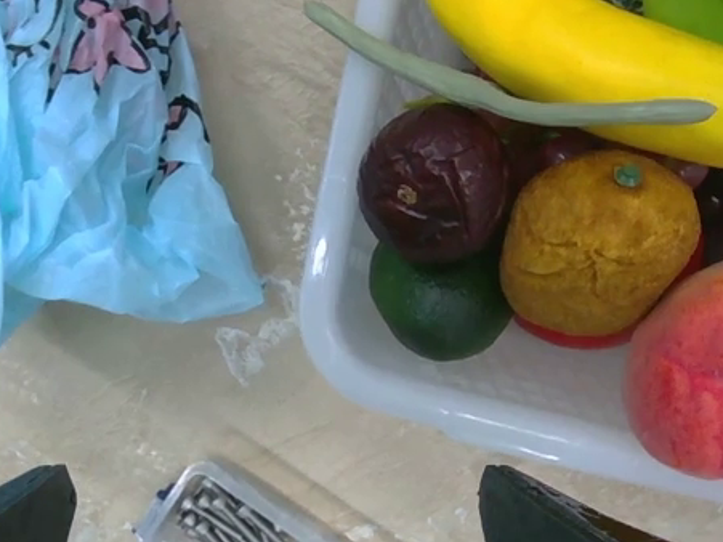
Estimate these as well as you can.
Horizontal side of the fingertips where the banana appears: right
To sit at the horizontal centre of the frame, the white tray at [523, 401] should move left.
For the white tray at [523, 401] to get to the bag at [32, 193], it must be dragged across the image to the left.
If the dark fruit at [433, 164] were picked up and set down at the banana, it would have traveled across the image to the right.
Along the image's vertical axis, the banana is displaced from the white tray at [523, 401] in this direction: up.
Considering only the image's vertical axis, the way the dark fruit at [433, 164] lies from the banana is down.
